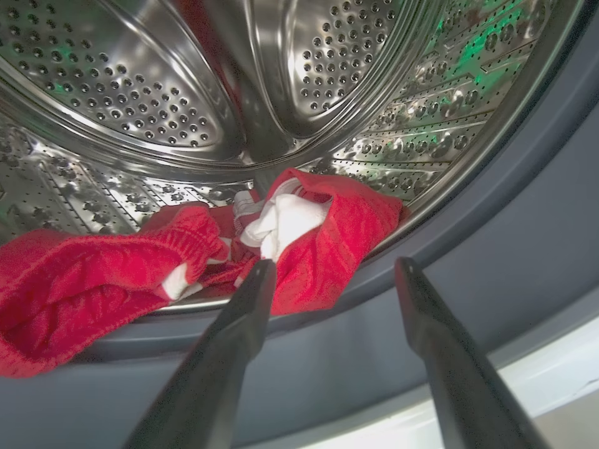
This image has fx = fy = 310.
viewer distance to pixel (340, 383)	158mm.
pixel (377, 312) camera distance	167mm.
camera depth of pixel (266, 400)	166mm.
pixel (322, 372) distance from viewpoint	165mm.
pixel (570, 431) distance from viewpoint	149mm.
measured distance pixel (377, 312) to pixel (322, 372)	44mm.
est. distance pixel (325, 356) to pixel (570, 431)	143mm.
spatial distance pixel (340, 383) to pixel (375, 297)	49mm.
